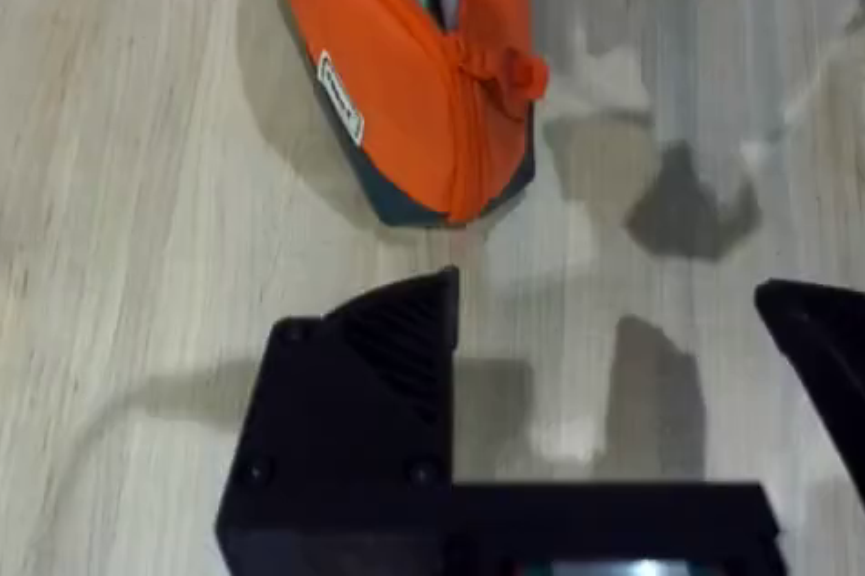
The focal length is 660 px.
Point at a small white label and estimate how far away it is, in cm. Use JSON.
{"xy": [326, 73], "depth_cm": 28.2}
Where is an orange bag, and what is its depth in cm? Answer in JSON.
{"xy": [432, 90], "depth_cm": 24.9}
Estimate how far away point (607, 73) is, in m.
0.352
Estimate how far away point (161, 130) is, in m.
0.310
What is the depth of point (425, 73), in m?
0.246
